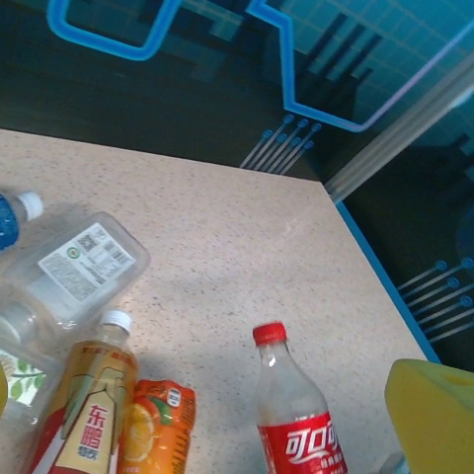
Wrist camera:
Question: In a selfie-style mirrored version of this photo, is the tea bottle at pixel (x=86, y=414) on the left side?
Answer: no

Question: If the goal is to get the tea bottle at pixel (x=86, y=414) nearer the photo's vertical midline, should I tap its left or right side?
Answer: left

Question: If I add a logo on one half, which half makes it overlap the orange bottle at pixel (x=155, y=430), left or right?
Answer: left

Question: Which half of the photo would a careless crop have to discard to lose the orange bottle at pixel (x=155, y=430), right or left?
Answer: left

